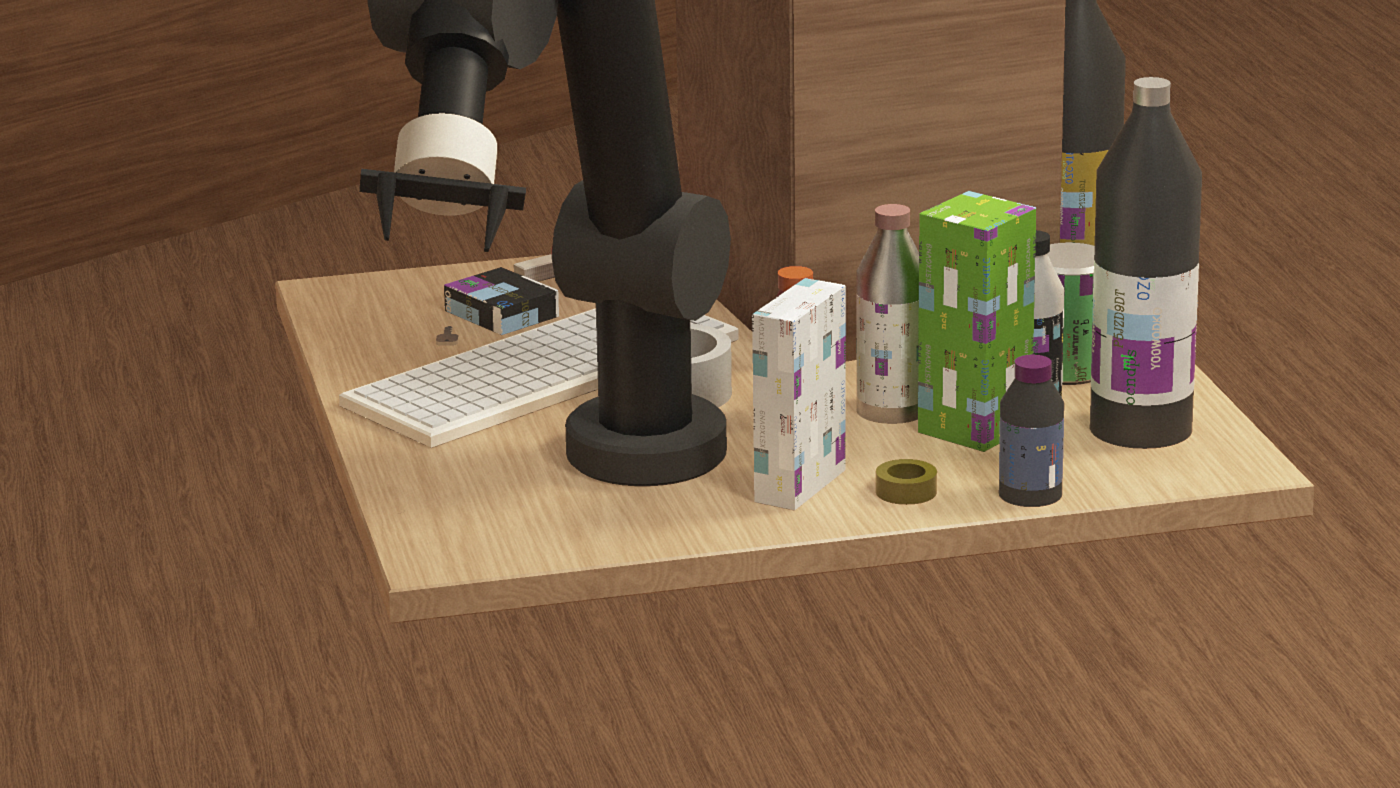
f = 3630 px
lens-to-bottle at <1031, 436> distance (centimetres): 295
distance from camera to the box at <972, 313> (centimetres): 305
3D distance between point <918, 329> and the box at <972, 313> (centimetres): 9
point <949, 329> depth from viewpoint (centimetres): 307
